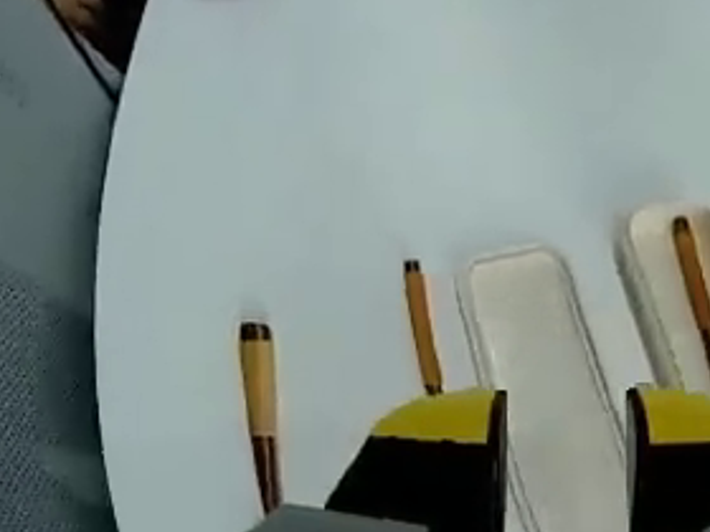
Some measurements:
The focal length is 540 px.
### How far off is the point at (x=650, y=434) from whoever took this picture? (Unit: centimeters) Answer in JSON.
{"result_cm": 8}

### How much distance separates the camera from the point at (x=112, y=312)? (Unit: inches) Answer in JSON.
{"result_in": 11}

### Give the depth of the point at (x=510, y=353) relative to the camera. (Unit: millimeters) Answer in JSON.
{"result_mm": 239}

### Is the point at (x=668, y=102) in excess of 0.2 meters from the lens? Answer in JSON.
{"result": true}

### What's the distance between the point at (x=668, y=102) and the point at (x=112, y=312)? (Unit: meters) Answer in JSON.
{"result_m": 0.35}

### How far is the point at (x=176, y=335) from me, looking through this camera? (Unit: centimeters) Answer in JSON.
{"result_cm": 27}

